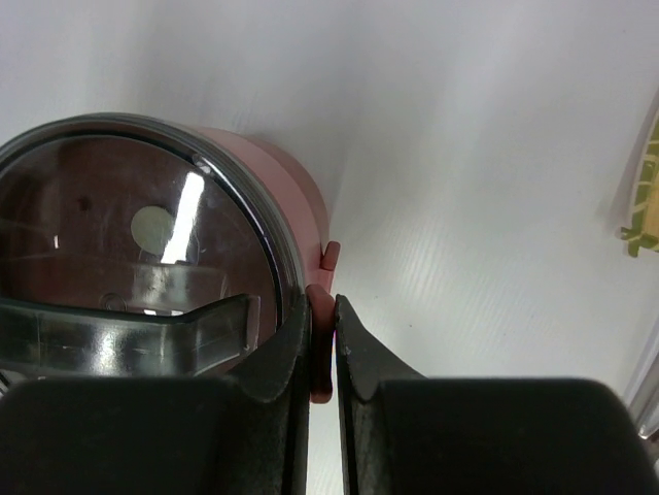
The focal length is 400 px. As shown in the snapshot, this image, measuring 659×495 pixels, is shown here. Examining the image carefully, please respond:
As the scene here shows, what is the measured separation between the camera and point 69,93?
1.054 ft

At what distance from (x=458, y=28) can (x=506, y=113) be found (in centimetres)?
6.9

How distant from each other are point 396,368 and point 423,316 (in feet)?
0.856

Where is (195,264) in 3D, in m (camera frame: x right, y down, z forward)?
(-0.054, 0.006, 0.162)

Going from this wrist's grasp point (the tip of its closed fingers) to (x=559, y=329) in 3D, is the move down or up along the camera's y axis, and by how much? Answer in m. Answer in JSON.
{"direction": "down", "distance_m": 0.045}

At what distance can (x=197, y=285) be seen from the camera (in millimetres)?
164

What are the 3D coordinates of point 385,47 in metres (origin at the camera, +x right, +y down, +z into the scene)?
(0.042, -0.145, 0.291)

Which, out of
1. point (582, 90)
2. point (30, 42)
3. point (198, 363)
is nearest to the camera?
point (198, 363)

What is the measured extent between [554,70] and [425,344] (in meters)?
0.229

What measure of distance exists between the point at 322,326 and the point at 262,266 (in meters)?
0.040

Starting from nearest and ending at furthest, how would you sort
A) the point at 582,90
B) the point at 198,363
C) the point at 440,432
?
the point at 440,432, the point at 198,363, the point at 582,90

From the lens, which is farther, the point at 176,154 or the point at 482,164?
the point at 482,164

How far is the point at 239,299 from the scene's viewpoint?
149mm

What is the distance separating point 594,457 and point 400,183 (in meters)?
0.291

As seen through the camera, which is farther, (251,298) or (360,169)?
(360,169)

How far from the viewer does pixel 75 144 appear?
0.499ft

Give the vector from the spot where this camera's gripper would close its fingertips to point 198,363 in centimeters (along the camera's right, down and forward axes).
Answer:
(-4.3, 1.9, -1.0)

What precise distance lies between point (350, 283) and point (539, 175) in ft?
0.543

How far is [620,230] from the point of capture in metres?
0.276

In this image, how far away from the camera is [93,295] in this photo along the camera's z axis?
168mm

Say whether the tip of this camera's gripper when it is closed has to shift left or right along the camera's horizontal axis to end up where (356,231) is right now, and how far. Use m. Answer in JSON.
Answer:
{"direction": "right", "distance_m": 0.025}

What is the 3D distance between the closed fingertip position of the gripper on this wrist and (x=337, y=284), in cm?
18.5

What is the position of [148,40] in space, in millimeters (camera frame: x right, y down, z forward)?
(-137, -159, 306)

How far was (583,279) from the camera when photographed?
1.028 feet

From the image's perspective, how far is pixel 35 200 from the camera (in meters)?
0.160

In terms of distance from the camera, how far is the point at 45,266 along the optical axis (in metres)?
0.167

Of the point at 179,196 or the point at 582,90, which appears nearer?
the point at 179,196
